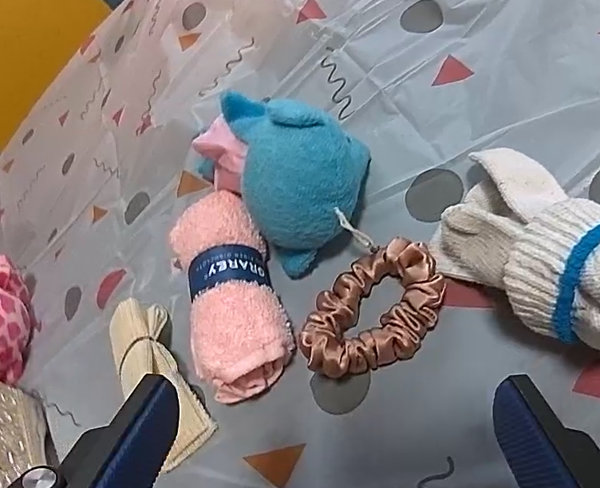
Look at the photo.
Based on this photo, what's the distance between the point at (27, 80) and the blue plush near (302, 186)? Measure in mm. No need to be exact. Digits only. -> 836
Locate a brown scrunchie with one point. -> (374, 310)
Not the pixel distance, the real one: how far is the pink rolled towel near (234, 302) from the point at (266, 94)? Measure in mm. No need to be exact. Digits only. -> 183
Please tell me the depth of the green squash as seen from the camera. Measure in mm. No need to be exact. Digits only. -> no green squash visible
